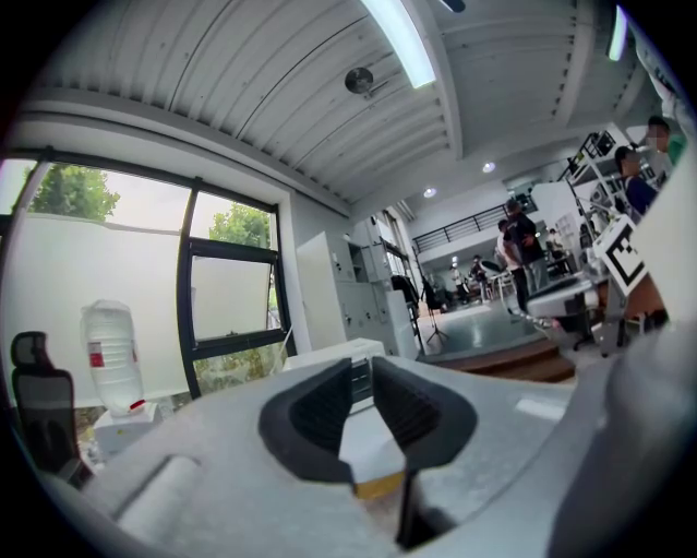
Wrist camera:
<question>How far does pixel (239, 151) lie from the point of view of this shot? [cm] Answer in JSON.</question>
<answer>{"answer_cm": 110.8}</answer>
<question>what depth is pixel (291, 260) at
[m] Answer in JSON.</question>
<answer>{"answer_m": 1.552}</answer>
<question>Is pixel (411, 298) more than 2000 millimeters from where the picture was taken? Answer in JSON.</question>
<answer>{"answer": true}</answer>
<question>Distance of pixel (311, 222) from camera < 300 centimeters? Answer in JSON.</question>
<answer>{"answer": true}</answer>
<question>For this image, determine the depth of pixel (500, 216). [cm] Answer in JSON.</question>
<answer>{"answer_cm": 467.2}</answer>
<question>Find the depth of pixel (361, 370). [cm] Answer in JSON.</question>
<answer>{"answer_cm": 63.7}</answer>
